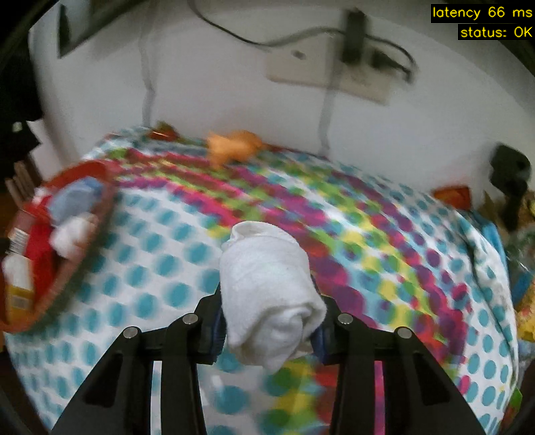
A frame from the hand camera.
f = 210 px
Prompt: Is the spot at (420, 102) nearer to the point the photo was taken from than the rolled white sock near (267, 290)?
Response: no

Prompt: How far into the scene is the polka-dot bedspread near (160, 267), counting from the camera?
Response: approximately 17.5 centimetres

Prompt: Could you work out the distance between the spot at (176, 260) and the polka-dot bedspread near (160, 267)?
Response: approximately 1.8 centimetres

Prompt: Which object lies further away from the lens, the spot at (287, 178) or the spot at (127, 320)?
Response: the spot at (287, 178)

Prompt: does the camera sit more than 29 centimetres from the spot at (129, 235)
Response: no

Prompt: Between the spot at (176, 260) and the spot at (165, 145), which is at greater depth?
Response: the spot at (165, 145)

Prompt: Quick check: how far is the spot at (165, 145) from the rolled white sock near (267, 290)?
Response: approximately 37.3 centimetres

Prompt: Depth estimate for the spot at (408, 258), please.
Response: approximately 18.6 centimetres

